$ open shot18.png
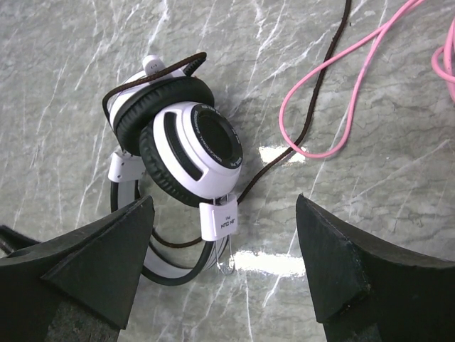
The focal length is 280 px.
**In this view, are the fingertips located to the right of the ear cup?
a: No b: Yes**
b

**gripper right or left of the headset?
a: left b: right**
b

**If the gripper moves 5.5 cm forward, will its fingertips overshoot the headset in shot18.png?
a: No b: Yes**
a

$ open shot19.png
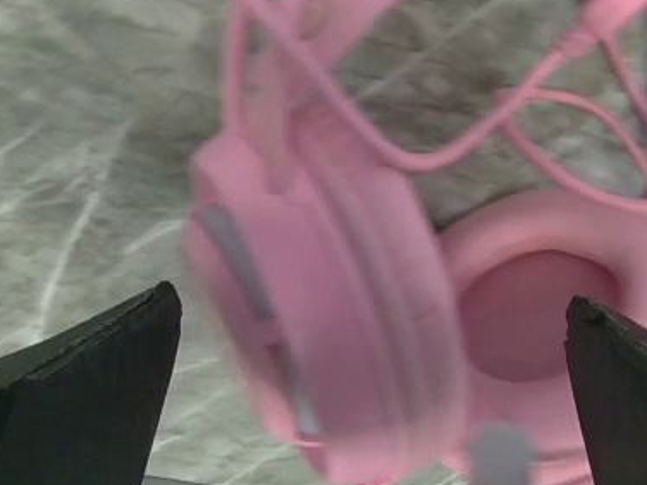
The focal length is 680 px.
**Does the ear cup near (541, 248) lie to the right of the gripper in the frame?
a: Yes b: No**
a

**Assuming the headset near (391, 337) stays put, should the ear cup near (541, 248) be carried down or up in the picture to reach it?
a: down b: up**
a

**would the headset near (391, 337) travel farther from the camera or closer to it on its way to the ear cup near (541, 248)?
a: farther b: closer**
a

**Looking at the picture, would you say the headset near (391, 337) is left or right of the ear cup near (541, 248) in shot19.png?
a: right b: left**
b

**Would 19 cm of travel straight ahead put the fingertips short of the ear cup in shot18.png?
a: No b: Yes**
a

